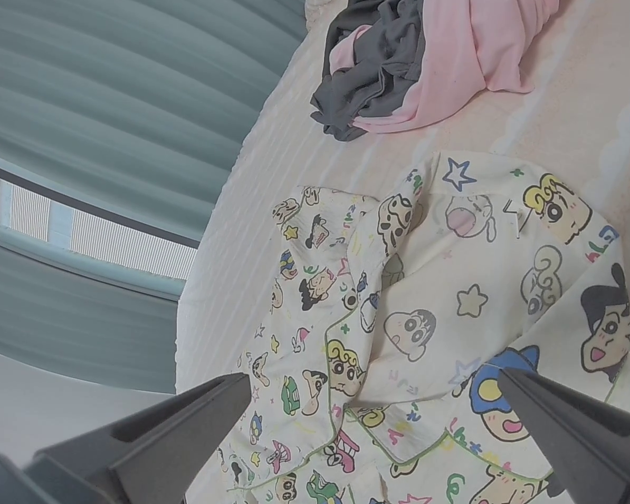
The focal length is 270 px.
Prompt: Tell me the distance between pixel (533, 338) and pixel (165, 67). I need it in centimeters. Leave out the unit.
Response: 159.1

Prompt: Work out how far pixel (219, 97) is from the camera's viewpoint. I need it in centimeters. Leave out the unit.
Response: 124.9

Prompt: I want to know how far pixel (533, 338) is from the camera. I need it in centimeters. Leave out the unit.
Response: 10.0

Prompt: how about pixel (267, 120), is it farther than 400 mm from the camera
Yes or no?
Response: Yes

